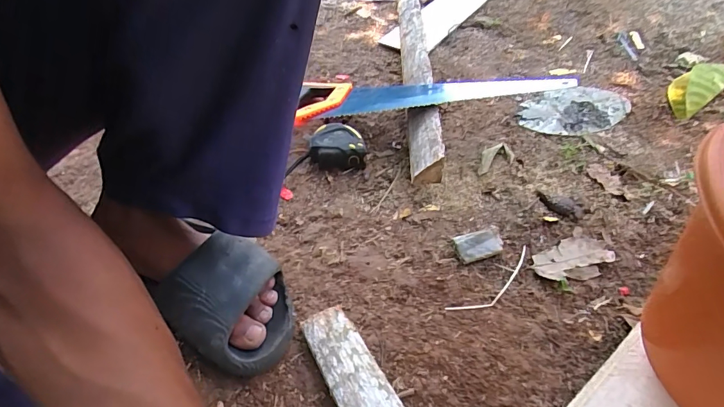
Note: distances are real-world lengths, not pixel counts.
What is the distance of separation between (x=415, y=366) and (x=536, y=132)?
437mm

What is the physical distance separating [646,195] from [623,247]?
11.5 cm

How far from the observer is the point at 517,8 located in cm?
95.3

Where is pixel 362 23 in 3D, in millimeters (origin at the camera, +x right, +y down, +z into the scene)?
(2, -402, 920)

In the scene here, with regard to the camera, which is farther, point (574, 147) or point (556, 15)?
point (556, 15)

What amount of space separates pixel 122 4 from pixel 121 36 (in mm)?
23

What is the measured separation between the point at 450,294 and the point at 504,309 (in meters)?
0.06

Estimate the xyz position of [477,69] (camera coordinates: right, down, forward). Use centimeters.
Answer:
(22.1, -25.6, 78.6)

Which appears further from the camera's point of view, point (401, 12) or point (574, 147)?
point (401, 12)

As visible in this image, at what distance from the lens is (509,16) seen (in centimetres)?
91.5

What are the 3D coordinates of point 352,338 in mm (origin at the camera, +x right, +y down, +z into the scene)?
(-9, 137, 419)

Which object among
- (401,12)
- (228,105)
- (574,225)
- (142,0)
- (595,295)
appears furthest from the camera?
(401,12)

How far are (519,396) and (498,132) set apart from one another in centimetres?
40.8

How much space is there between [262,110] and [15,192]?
0.514 feet

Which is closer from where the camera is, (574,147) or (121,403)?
(121,403)

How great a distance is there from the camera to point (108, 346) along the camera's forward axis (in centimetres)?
24.2

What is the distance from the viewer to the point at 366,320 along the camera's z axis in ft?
1.46

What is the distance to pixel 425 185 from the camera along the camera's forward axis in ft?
1.91

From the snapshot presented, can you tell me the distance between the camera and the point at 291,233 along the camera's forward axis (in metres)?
0.53

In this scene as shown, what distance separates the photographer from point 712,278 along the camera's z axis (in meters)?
0.31

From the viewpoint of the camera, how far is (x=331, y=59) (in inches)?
32.01

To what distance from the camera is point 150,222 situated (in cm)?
40.2

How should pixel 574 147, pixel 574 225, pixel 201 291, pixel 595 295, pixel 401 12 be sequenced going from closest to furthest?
pixel 201 291 → pixel 595 295 → pixel 574 225 → pixel 574 147 → pixel 401 12
